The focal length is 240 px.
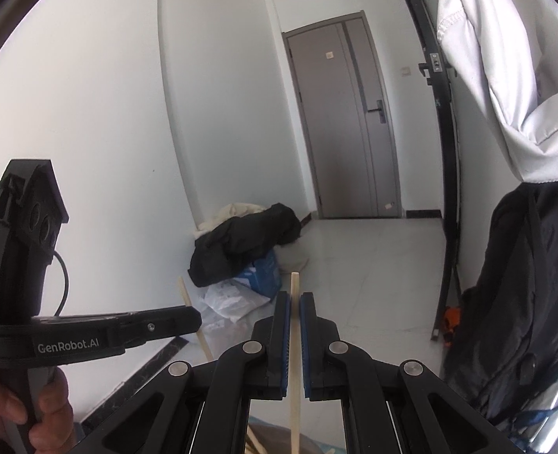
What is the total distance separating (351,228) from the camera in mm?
2085

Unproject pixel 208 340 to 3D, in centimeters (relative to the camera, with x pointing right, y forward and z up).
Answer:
(-31.5, 93.3, -48.7)

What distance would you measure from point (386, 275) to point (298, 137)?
1.578 metres

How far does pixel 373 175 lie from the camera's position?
209.0 cm

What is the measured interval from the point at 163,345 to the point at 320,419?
80.2cm

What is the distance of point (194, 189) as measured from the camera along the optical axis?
1.238 meters

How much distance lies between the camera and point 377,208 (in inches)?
86.61

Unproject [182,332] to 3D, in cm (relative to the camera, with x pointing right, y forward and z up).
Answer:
(-6.4, 13.7, -6.8)

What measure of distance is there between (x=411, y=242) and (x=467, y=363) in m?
1.598

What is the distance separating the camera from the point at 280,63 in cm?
200.3

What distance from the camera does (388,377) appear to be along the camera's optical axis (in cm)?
6.1

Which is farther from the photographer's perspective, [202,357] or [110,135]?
[202,357]

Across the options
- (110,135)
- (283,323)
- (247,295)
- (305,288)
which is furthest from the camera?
(305,288)

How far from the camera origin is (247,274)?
121.8 cm

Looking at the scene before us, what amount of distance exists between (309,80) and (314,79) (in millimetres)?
54

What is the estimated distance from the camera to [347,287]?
1.287m

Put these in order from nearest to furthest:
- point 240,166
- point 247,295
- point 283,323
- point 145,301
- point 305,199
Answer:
point 283,323, point 145,301, point 247,295, point 240,166, point 305,199

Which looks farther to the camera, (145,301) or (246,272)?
(246,272)

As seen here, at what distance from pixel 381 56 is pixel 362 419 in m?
2.343

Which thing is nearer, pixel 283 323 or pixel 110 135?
pixel 283 323

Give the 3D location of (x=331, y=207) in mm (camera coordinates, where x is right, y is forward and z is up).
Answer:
(540, 2443, 205)

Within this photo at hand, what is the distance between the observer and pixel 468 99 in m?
0.554

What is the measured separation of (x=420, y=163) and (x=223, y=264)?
1.822m
